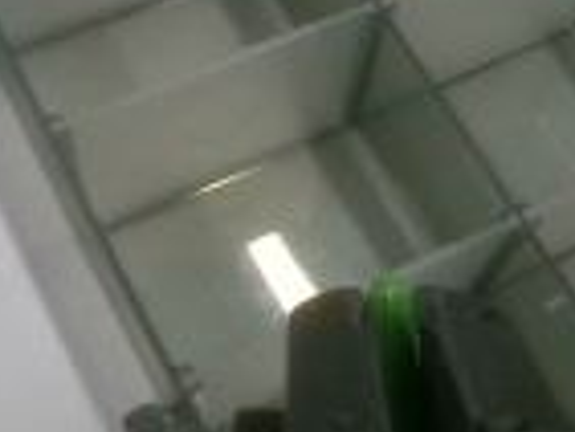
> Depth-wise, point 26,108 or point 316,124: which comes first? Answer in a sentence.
In the comparison between point 26,108 and point 316,124, the closer to the camera is point 26,108.
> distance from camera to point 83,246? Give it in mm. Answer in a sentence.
From the viewpoint of this photo, point 83,246 is 180 millimetres away.
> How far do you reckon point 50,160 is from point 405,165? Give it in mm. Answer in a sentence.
Measured point to point, point 50,160 and point 405,165 are 70 millimetres apart.
